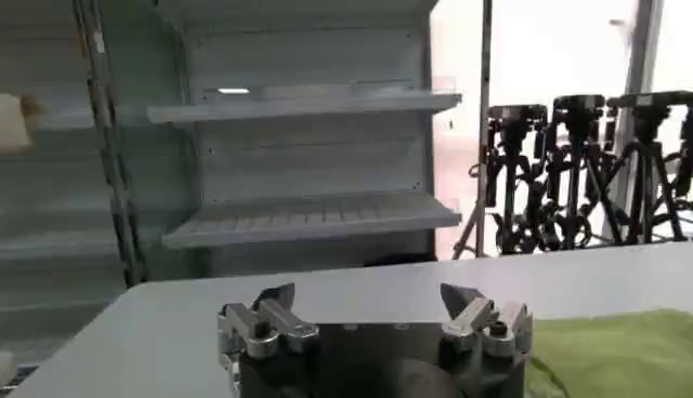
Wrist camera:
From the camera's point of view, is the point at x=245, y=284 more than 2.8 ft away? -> No
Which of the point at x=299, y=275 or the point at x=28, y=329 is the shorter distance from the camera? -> The point at x=299, y=275
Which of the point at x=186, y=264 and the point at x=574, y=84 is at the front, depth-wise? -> The point at x=186, y=264
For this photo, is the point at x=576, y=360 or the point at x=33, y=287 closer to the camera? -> The point at x=576, y=360
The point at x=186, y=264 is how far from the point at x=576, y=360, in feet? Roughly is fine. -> 4 ft
